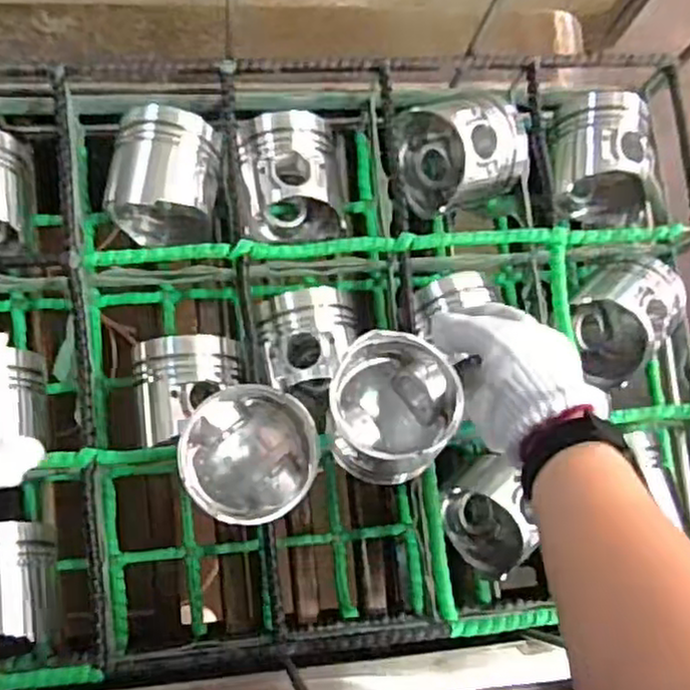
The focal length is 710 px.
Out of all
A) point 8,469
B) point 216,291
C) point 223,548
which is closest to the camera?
point 8,469

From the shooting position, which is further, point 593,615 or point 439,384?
point 439,384

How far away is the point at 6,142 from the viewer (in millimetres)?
597

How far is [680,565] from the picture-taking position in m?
0.355

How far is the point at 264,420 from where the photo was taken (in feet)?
1.697

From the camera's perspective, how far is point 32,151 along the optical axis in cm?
67.8

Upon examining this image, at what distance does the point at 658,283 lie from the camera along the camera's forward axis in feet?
2.150

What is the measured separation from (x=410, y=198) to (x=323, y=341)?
0.624ft

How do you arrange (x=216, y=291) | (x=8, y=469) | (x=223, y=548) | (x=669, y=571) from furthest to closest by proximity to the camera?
(x=216, y=291), (x=223, y=548), (x=8, y=469), (x=669, y=571)

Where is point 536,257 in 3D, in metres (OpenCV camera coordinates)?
(0.165, -0.071, 0.656)

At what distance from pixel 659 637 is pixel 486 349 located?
0.218 meters

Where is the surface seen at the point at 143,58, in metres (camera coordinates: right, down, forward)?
(-0.181, -0.247, 0.671)

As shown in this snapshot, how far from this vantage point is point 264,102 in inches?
24.97

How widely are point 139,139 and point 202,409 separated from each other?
0.864 ft

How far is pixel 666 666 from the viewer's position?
322 millimetres

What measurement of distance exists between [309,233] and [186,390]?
0.209 meters

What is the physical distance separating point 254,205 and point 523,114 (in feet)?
0.818

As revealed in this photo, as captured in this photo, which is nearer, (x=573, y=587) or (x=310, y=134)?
(x=573, y=587)

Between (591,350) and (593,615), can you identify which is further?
(591,350)

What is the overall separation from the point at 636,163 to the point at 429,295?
0.719 feet

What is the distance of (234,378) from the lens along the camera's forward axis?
574mm

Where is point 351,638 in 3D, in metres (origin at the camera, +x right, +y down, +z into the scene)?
(0.005, 0.221, 0.506)

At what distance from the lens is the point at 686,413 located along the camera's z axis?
2.022ft
